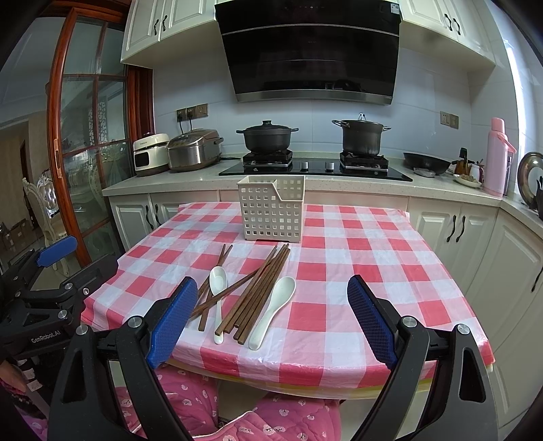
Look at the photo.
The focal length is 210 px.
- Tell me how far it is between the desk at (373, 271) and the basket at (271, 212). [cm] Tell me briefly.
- roughly 25.6cm
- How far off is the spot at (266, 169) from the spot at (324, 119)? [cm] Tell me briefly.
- Roughly 56.0cm in a straight line.
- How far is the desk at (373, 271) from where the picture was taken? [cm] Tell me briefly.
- The desk at (373, 271) sits about 37.7cm away.
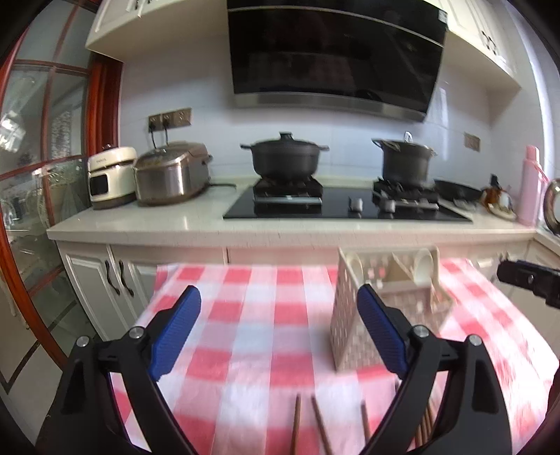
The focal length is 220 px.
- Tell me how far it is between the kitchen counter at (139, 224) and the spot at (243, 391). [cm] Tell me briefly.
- roughly 49.3cm
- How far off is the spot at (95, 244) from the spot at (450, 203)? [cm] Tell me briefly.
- Roughly 139.1cm in a straight line.
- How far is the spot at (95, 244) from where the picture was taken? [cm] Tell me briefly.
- The spot at (95, 244) sits about 49.0cm away.
